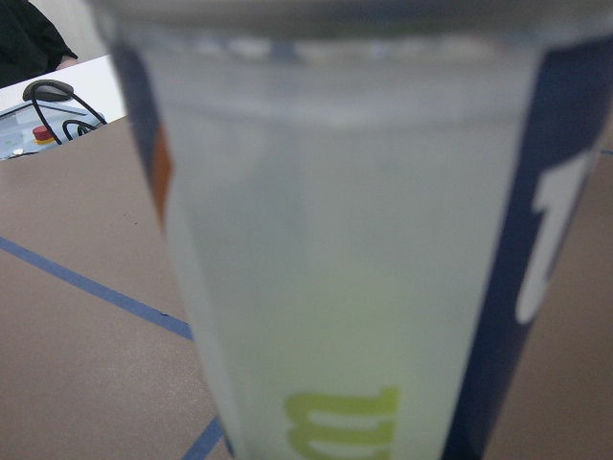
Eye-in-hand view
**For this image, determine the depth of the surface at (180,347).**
27.5 centimetres.

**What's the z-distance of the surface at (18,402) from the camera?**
24.7 centimetres.

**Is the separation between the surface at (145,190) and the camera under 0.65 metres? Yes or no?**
Yes.

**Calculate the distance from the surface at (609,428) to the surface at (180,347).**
23.8 centimetres.

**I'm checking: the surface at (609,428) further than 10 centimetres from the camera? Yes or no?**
Yes.

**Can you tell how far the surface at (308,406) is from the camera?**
14.6 centimetres.

